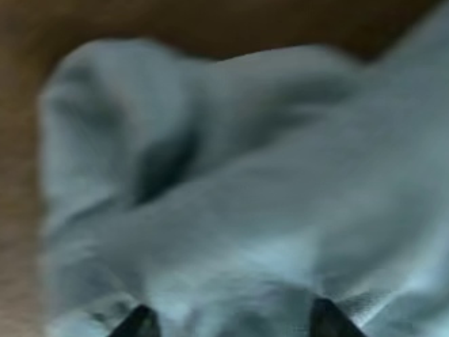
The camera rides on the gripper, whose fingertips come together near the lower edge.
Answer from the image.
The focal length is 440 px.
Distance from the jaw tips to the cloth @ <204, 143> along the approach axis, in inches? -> The cloth @ <204, 143>: 1.1 in.
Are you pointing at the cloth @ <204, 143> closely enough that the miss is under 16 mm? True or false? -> false
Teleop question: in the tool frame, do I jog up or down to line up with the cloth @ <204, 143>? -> You'd move up.
